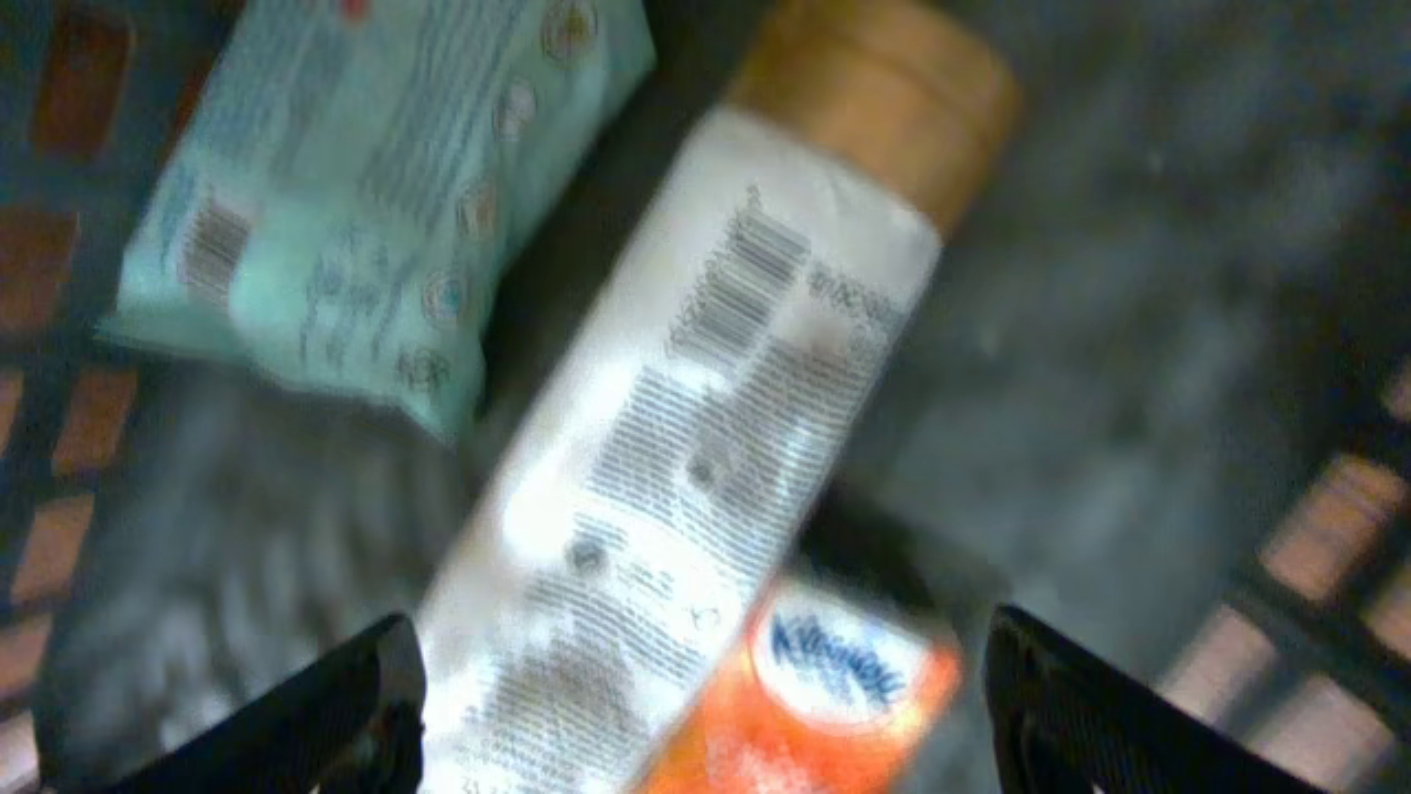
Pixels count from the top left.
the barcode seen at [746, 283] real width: 12 mm.
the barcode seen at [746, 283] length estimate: 25 mm.
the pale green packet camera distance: 134 mm.
